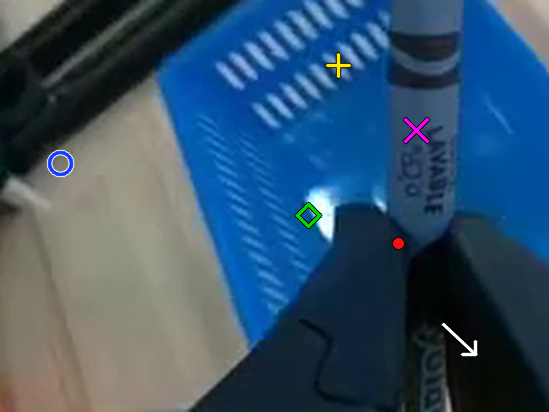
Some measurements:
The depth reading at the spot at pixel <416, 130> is 3.6 inches.
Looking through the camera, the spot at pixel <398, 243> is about 3.6 inches away.
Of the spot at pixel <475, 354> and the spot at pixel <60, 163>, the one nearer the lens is the spot at pixel <475, 354>.
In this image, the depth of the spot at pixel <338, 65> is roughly 13.1 inches.
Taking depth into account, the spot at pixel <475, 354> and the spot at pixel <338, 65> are 10.3 inches apart.
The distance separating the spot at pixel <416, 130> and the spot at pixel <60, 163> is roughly 13.9 inches.
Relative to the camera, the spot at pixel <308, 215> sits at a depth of 12.4 inches.
